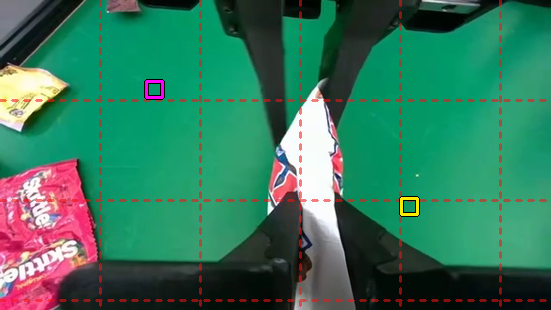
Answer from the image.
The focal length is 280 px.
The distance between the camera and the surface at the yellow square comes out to 11.0 inches.
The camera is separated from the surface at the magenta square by 12.9 inches.
